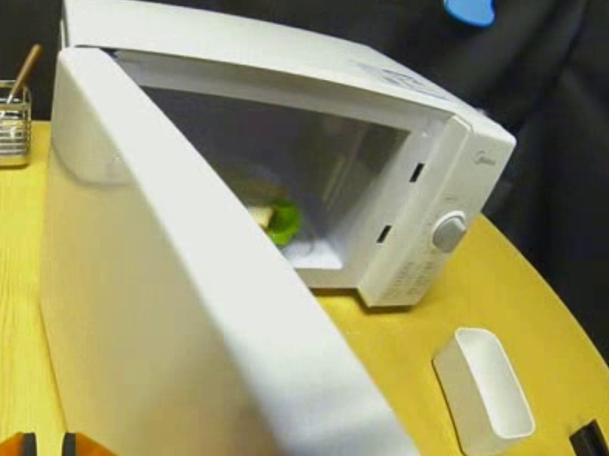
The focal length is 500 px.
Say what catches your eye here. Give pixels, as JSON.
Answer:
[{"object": "wire holder", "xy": [2, 128]}]

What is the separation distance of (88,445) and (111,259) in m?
0.089

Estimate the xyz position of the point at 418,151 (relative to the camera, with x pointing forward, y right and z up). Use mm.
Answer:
(439, 109, 74)

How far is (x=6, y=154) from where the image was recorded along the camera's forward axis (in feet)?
1.668

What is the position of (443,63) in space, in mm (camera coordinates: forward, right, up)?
(866, 294, 326)

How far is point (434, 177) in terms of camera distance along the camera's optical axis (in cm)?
44.5

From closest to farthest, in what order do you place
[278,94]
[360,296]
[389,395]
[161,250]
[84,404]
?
[161,250] → [84,404] → [278,94] → [389,395] → [360,296]

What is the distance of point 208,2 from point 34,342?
591 millimetres

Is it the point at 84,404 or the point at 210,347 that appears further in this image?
the point at 84,404

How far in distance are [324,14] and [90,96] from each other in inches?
25.08

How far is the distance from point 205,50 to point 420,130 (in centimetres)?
20.0

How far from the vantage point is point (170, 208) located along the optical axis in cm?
14.5

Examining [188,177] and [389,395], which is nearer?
[188,177]

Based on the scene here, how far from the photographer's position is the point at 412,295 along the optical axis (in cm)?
54.0

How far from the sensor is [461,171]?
1.424 feet

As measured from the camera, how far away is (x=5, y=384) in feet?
0.922

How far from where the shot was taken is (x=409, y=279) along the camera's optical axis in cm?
51.6

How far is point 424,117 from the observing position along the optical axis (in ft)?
1.342
